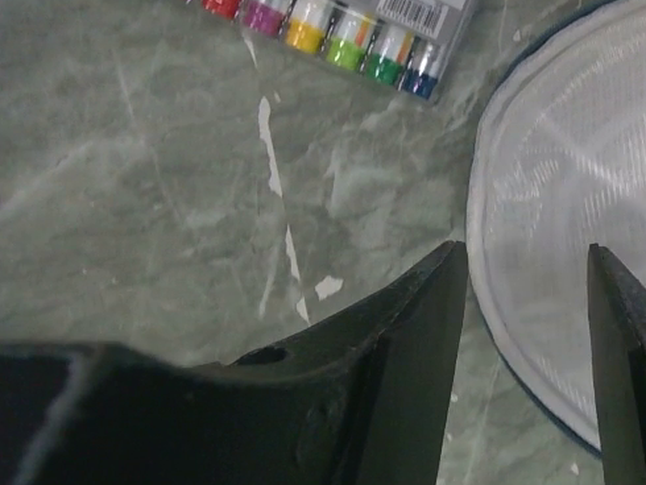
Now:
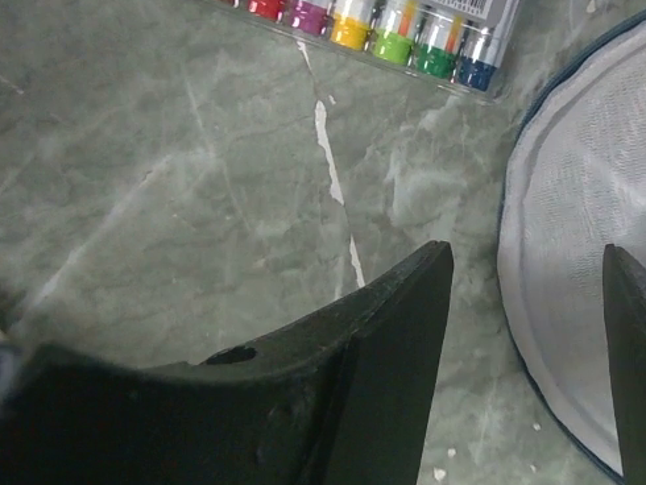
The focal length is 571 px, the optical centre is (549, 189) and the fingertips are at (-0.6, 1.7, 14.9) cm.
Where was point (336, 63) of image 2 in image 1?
[284, 64]
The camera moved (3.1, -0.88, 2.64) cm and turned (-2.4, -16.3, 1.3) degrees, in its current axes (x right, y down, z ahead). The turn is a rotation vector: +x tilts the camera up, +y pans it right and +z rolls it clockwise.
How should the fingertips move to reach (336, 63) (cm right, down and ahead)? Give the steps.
Match in image 1: (284, 64)
Lens distortion: small
Without the rotation = (284, 64) rotated by (2.4, 16.3, -1.3) degrees = (458, 54)
Shift in x = 458 − 336 = 122 px
Pixels from centre = 458 − 549 = -91 px
Depth = (focal length × move right − pixels from centre × move ahead) ÷ shift = (571 × 3.1 − (-91) × 2.64) ÷ 122 = (1770.1 − (-240.24)) ÷ 122 = 2010.34 ÷ 122 = 16.5 cm
Right of the camera = (x − centre x) × depth ÷ focal length = (336 − 549) × 16.5 ÷ 571 = -6.2 cm
Down from the camera = (y − centre y) × depth ÷ focal length = (63 − 189) × 16.5 ÷ 571 = -3.6 cm
From the fingertips = (right, down, depth) − fingertips = (-6.2, -3.6, 16.5) − (-0.6, 1.7, 14.9) = (-5.6, -5.3, 1.6) cm
Is that point where the fingertips would close? no
